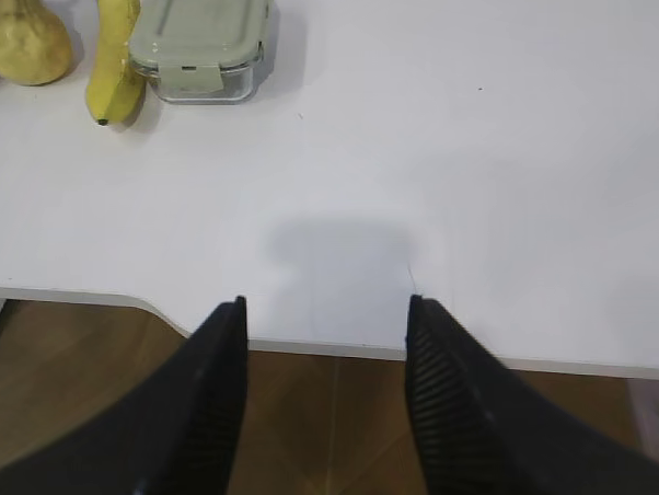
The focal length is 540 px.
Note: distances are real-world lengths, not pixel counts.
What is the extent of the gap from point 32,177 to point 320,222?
0.742 feet

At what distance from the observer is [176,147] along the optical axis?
1.419 ft

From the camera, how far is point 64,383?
4.035ft

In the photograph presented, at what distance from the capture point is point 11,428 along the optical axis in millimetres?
1179

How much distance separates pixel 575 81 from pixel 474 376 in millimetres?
456

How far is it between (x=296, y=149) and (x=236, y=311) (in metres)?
0.332

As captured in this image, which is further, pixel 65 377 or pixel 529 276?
pixel 65 377

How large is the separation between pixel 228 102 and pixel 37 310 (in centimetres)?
111.1

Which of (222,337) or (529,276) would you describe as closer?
(222,337)

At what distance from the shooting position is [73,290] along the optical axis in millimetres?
364

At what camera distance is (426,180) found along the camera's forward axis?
410 mm

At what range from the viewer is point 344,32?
1.677 feet

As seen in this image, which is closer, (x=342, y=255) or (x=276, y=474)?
(x=342, y=255)

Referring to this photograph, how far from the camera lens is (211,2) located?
17.05 inches

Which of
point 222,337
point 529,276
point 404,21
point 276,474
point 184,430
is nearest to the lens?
point 184,430

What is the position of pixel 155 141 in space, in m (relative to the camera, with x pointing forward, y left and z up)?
(0.436, 0.141, 0.086)

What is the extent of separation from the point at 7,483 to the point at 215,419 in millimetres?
37

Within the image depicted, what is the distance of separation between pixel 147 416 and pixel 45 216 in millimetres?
372

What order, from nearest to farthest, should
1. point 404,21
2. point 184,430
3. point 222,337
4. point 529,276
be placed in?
1. point 184,430
2. point 222,337
3. point 529,276
4. point 404,21

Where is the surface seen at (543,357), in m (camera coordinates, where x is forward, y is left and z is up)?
(0.333, -0.131, -0.067)

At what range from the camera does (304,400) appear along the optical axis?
1190 mm

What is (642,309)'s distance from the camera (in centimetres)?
34.8

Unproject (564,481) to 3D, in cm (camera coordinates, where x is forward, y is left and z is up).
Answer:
(6.0, -2.6, -2.5)
